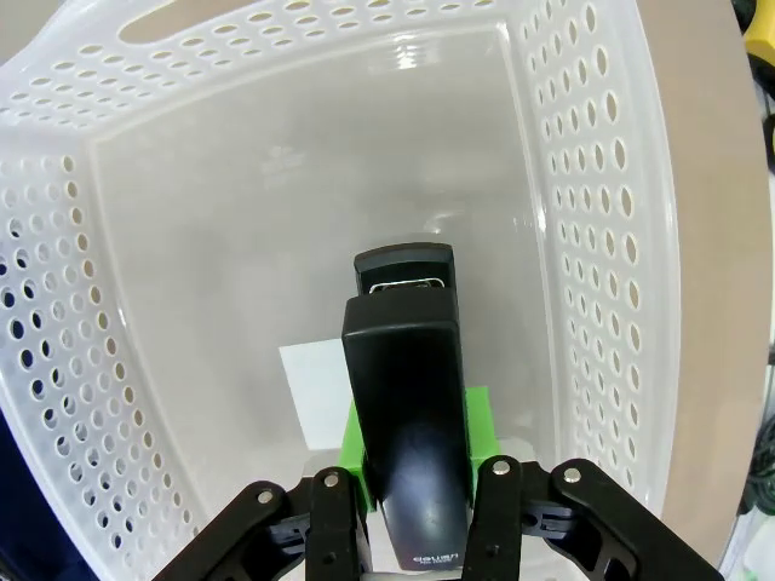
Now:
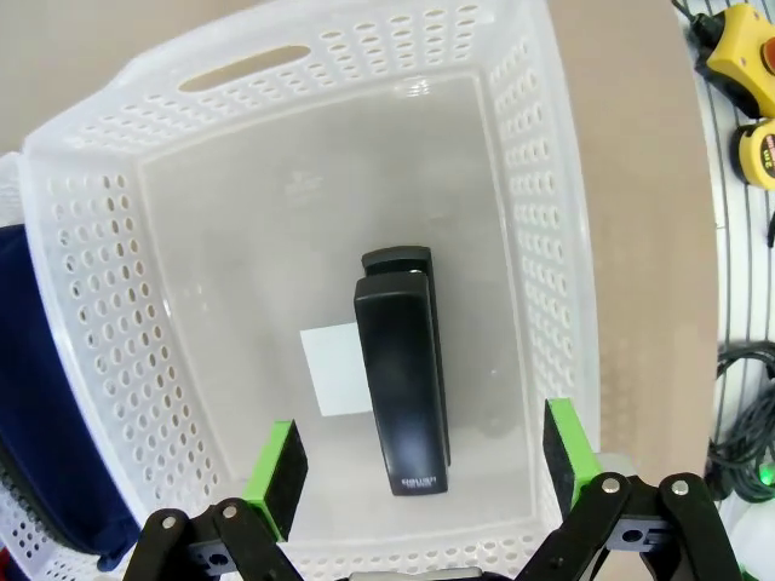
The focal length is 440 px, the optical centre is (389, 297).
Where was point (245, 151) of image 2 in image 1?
[212, 124]
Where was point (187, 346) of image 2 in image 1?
[147, 364]
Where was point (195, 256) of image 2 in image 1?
[154, 254]
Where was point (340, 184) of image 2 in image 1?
[331, 162]
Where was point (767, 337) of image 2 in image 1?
out of view
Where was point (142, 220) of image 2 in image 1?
[93, 211]
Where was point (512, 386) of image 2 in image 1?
[542, 414]
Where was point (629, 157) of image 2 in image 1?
[681, 137]
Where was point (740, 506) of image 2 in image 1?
[758, 519]
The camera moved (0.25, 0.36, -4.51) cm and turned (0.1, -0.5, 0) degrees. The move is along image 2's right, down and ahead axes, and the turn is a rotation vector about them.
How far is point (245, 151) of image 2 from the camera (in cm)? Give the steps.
In image 1: (212, 124)
Lens distortion: too large to triangulate
Estimated depth ≈ 19.8 cm
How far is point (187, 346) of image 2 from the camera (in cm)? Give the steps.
In image 1: (147, 364)
Lens distortion: too large to triangulate
Estimated depth ≈ 22.8 cm
